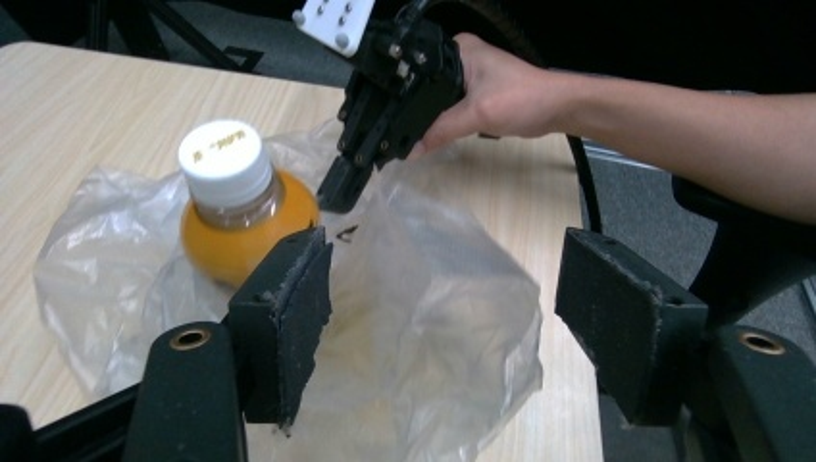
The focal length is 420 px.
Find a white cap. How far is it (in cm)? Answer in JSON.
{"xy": [226, 162], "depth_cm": 14.7}
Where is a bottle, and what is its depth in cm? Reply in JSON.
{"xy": [253, 205], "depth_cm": 16.0}
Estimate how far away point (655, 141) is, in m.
0.274
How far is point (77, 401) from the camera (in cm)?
24.9
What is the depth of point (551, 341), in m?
0.291
